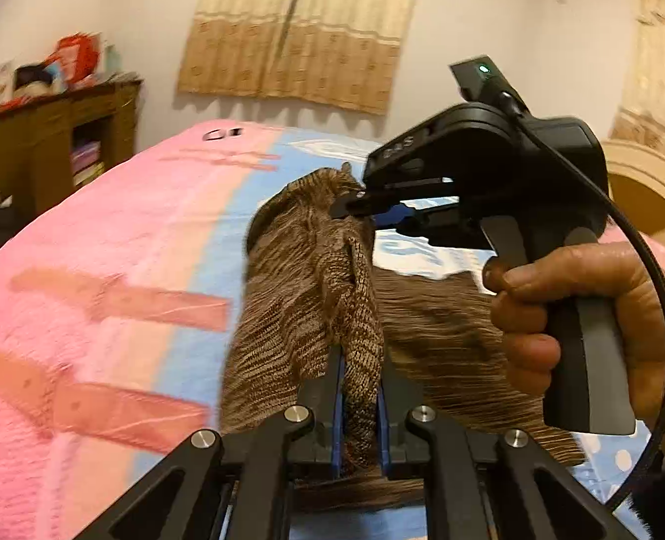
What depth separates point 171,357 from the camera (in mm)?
205

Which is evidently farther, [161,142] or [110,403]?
[161,142]

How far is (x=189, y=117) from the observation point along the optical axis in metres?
1.83

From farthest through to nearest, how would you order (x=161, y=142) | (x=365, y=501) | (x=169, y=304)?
(x=161, y=142)
(x=169, y=304)
(x=365, y=501)

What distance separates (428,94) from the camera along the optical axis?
1864mm

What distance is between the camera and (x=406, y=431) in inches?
2.86

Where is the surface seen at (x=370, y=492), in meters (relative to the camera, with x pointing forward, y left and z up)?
(0.142, -0.020, -0.131)

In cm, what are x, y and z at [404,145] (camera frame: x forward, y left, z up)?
(11.6, -2.9, 5.2)

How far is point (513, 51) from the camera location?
1.61m

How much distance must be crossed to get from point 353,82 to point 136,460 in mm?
2169

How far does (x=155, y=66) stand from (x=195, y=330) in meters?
2.33

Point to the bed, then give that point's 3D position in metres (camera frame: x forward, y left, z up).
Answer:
(105,233), at (0.306, 0.290, 0.048)

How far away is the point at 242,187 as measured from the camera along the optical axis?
507 mm

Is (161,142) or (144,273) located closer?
(144,273)

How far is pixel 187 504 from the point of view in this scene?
0.144ft

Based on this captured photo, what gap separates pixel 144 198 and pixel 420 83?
6.827 feet

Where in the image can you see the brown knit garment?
(303, 292)

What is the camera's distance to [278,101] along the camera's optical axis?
6.108 ft
